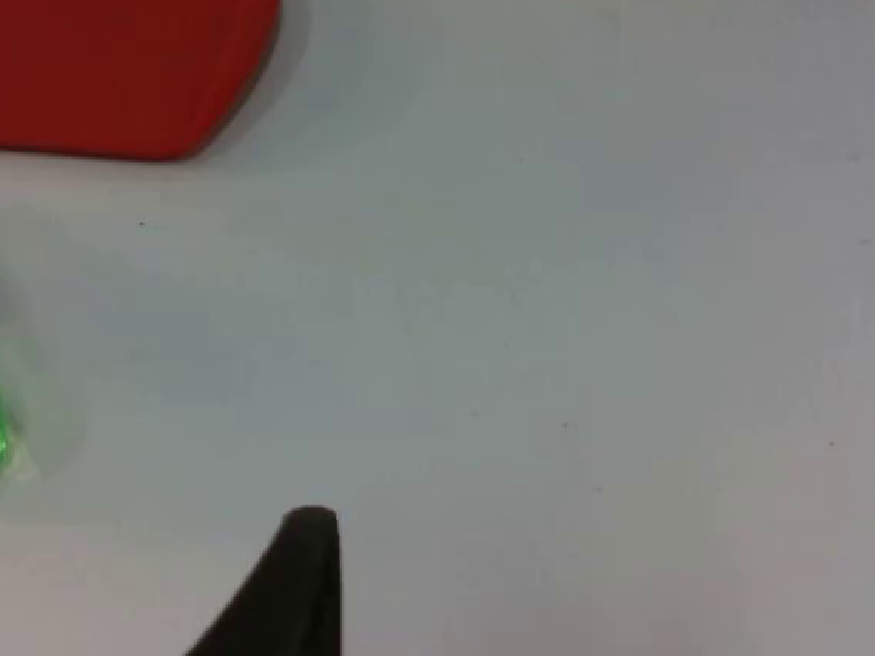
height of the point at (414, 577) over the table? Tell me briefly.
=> It's 0 mm up.
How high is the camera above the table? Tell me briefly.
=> The camera is at 391 mm.
